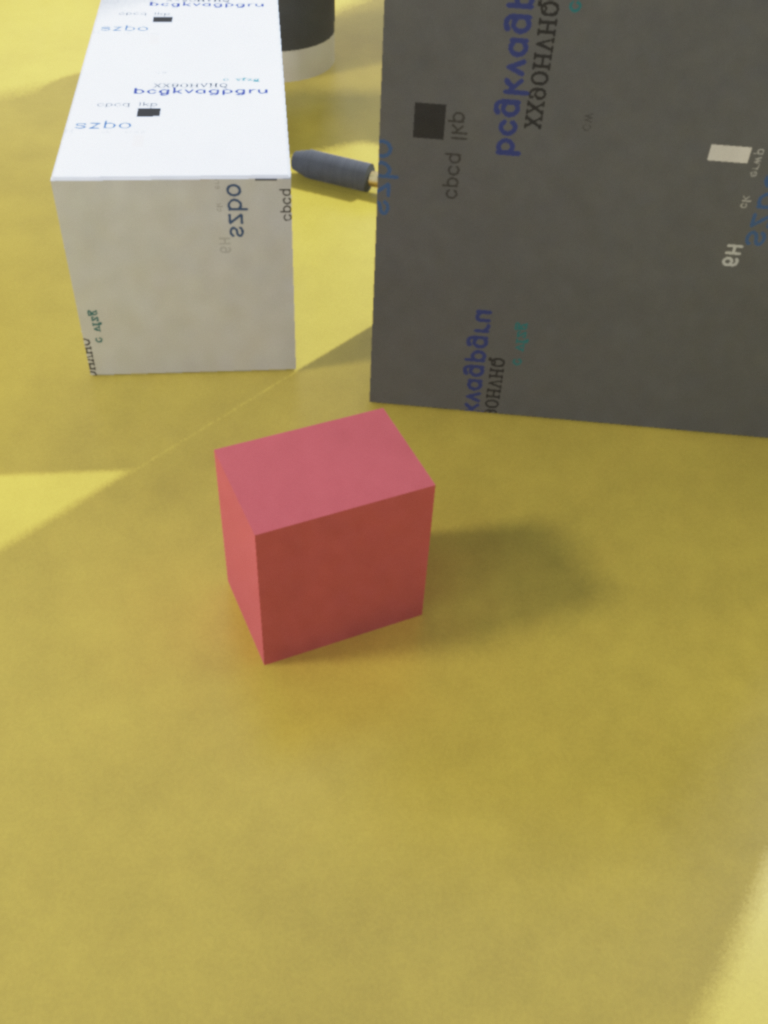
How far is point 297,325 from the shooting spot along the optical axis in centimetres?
35.2

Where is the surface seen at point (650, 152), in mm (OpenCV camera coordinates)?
(68, -92, 257)

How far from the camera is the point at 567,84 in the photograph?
24.7 centimetres

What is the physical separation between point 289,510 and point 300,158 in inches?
9.87

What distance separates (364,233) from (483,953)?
0.927 ft

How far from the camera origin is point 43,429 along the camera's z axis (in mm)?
308

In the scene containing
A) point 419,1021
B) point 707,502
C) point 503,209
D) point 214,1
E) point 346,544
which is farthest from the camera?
point 214,1

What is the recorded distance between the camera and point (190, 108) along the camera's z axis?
314 millimetres

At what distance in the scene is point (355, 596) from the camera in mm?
245

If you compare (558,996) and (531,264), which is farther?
(531,264)

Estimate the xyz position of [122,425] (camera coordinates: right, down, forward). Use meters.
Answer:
(-0.081, -0.027, 0.311)

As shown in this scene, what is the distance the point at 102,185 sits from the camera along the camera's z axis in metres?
0.282

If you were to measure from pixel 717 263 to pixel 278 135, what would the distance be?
0.441 ft

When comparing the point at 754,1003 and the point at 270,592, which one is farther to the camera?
the point at 270,592

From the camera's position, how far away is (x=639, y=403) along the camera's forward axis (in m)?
0.313

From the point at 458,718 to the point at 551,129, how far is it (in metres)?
0.149

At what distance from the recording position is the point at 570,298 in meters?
0.289
